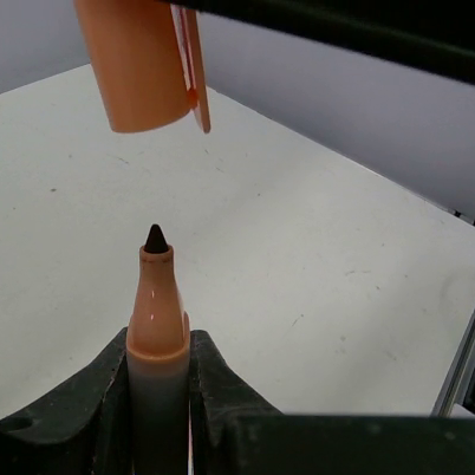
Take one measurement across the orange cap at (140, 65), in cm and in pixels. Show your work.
Physical size ≈ 1.7 cm
Endpoints: (93, 72), (201, 58)
Size in the image = √((201 - 93)² + (72 - 58)²) = 109 px
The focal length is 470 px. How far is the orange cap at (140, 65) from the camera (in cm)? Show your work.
Distance = focal length × physical size / size in the image = 470 × 1.7 / 109 = 7.3 cm
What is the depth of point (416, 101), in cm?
67.2
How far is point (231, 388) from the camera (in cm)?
9.5
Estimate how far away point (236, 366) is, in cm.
44.4
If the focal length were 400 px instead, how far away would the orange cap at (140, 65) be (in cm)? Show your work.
Distance = focal length × physical size / size in the image = 400 × 1.7 / 109 = 6.2 cm
